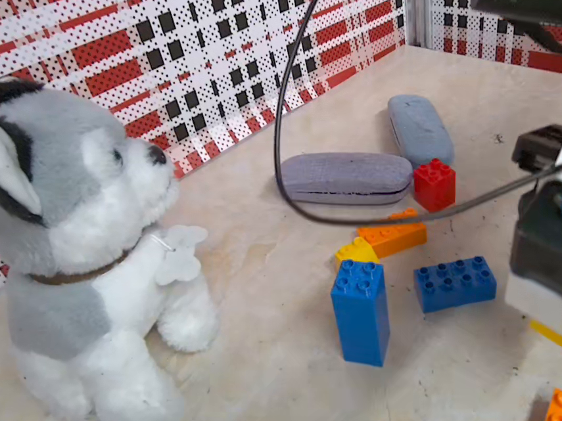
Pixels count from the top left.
- farther from lens, the spot at (275, 205) or the spot at (95, 366): the spot at (275, 205)
- the spot at (449, 65)-the spot at (400, 177) closer to camera: the spot at (400, 177)
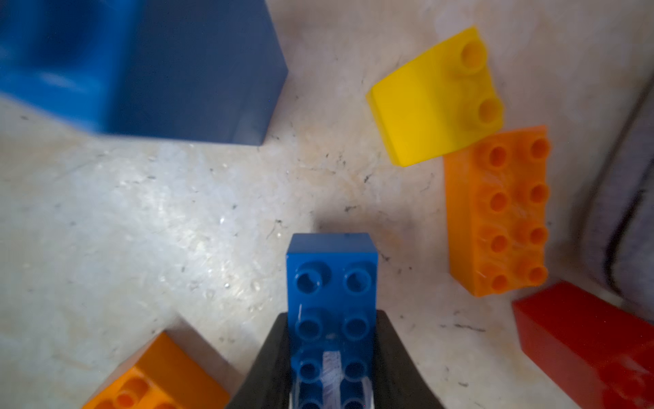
- the spot at (466, 84)-the spot at (295, 161) closer to camera: the spot at (466, 84)
